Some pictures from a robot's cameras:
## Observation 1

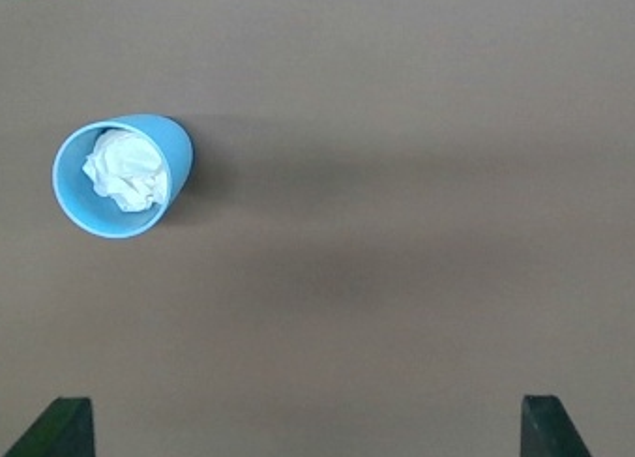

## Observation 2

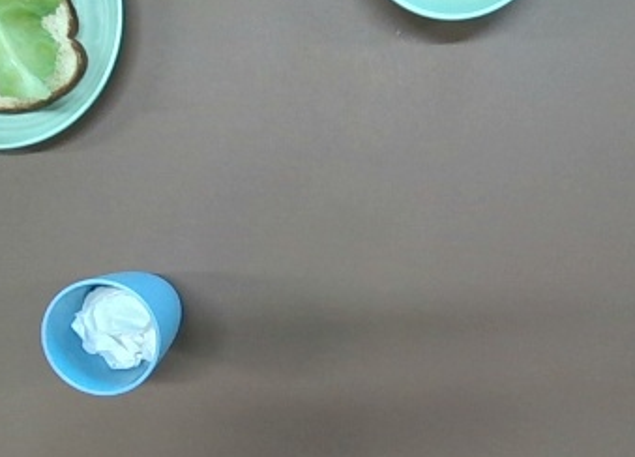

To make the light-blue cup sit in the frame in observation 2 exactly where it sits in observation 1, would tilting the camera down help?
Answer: yes
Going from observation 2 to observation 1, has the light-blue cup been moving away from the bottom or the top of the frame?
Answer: the bottom
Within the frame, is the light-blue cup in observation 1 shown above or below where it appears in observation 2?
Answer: above
